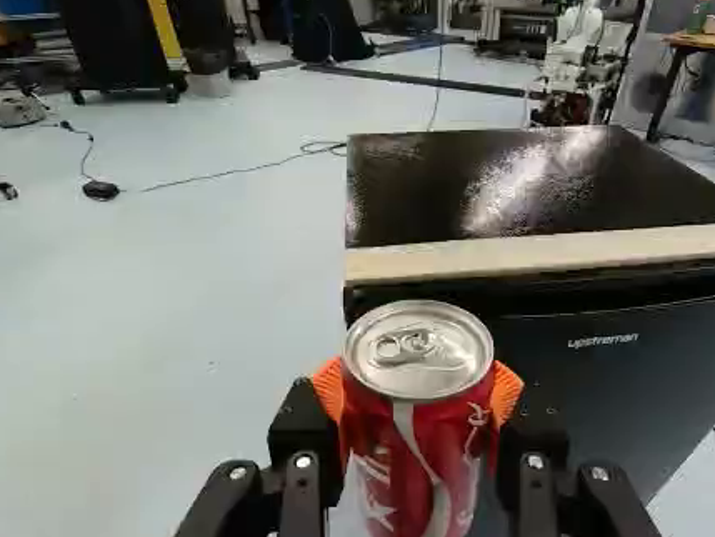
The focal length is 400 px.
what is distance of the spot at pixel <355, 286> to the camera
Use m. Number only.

0.348

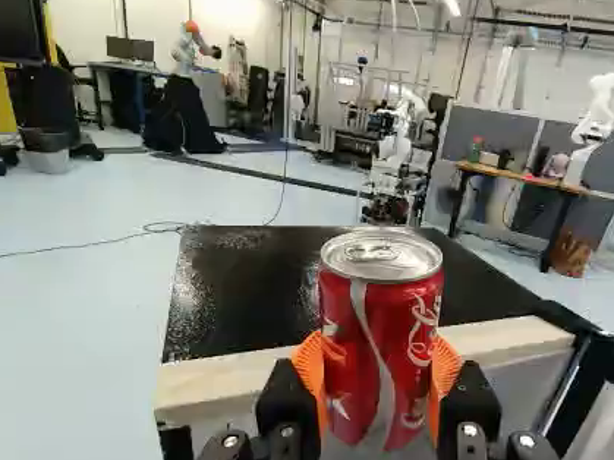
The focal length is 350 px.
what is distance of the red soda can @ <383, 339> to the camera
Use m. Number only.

0.147

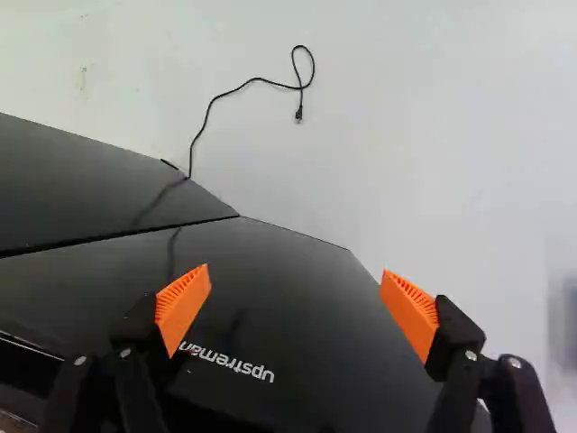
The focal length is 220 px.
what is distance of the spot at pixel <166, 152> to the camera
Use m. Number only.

0.923

